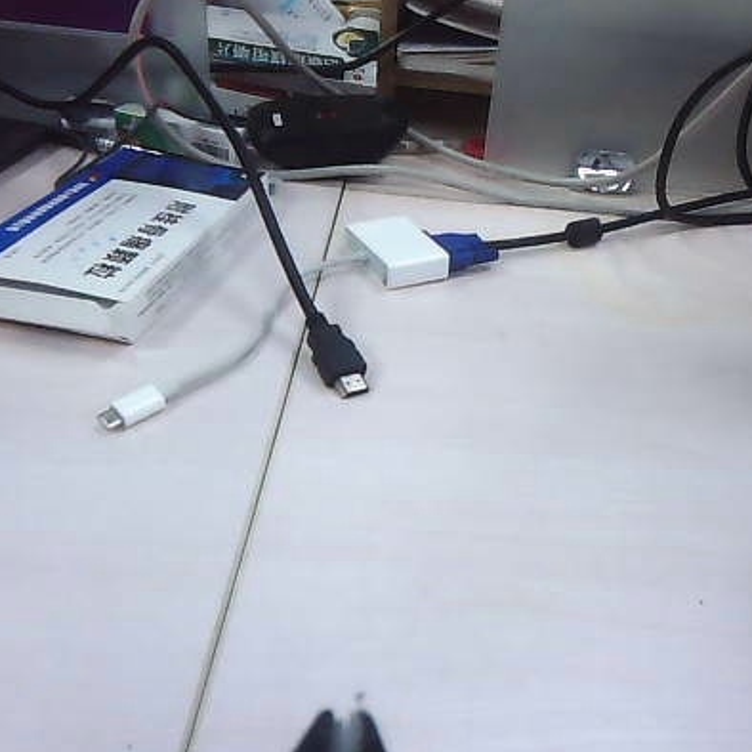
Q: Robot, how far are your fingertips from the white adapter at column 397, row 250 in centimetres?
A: 40.7
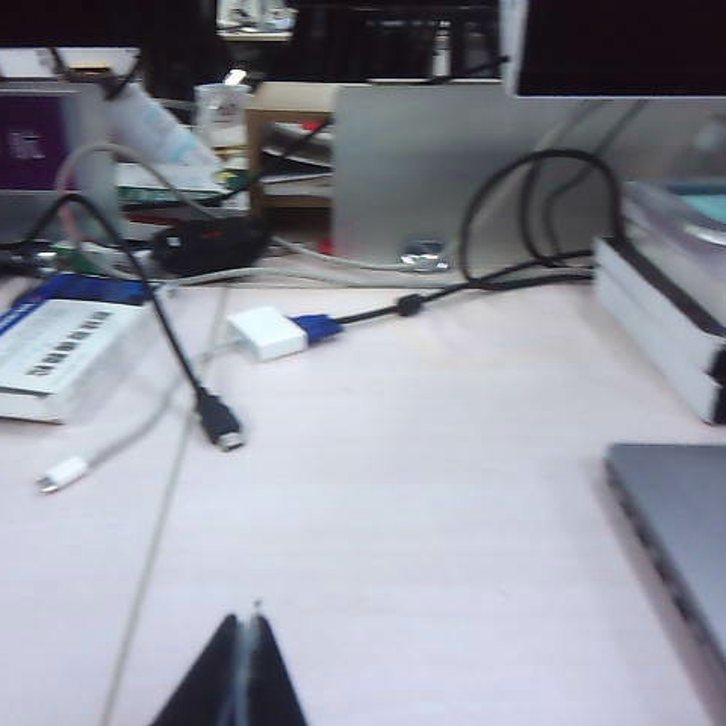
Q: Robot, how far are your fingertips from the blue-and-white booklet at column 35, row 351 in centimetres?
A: 40.9
